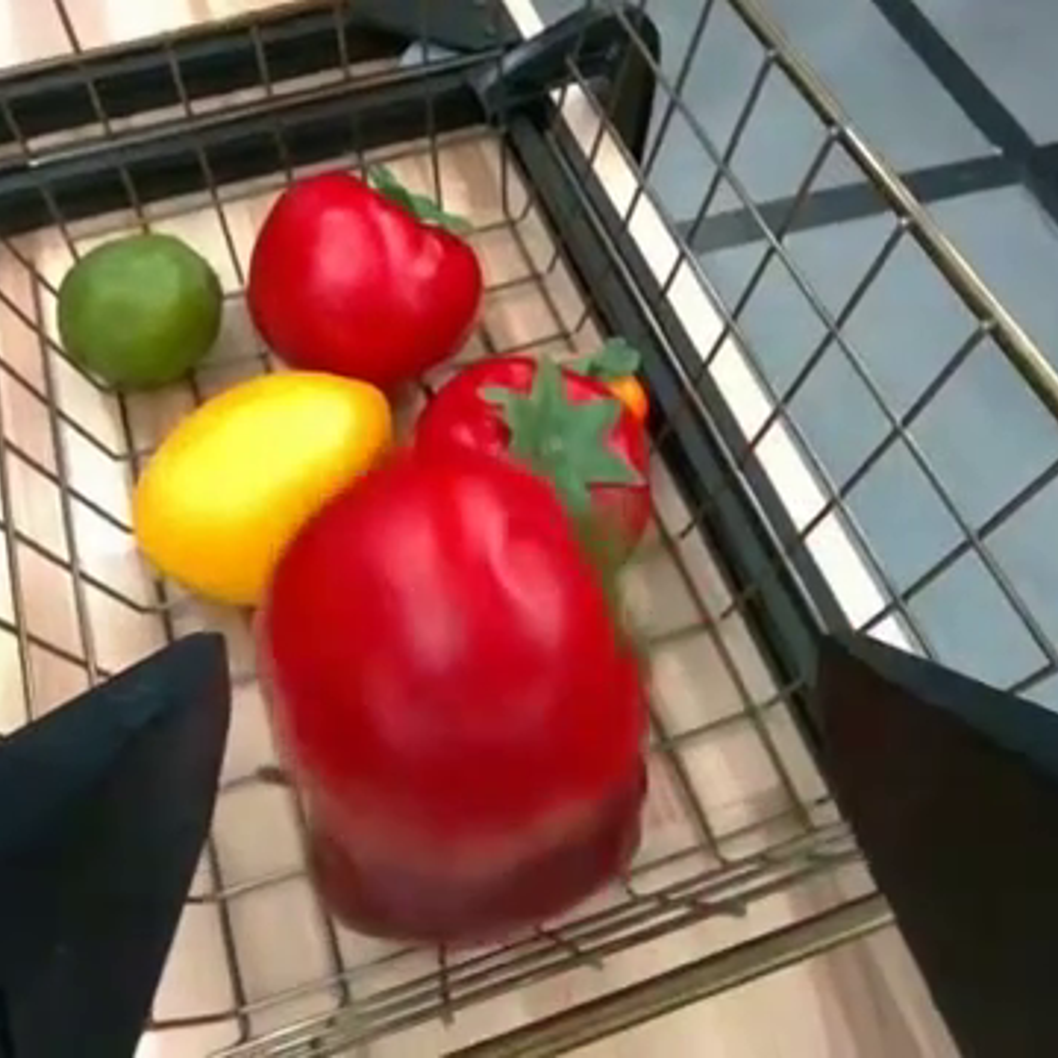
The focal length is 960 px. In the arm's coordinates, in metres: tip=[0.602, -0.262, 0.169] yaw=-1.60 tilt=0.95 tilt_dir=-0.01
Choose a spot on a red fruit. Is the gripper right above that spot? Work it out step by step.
Red fruit: pixel (459, 692)
Where the gripper would land: (524, 888)
Offset right in the image: about -0.012 m
Offset up in the image: about 0.027 m
Image right, in the arm's axes = (cos(yaw), sin(yaw)) = (cos(-1.60), sin(-1.60)) = (-0.029, -1.000)
Image up, in the arm's axes = (-sin(yaw), cos(yaw)) = (1.000, -0.029)
Move = offset right * image right + offset up * image up = -0.012 * (-0.029, -1.000) + 0.027 * (1.000, -0.029) = (0.027, 0.011) m
Target = tip + move = (0.602, -0.262) + (0.027, 0.011) = (0.629, -0.251) m
Distance to move = sqrt(0.027^2 + 0.011^2) = 0.029 m
Lined up (within 0.02 m)? 0.029 >= 0.02, so no
